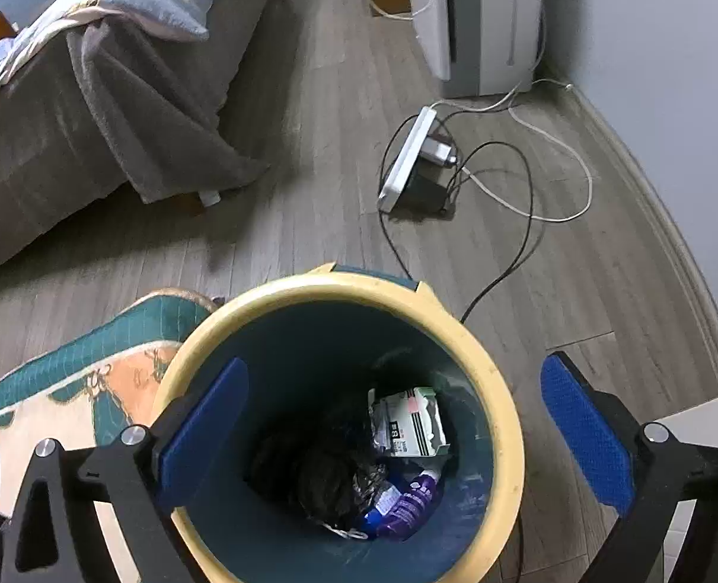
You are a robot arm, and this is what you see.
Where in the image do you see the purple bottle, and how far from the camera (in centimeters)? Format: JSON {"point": [411, 505], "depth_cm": 34.0}
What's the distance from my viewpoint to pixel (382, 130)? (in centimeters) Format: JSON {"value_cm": 72.3}
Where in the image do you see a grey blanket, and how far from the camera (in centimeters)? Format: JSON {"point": [103, 96], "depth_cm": 40.4}
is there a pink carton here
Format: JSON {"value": false}
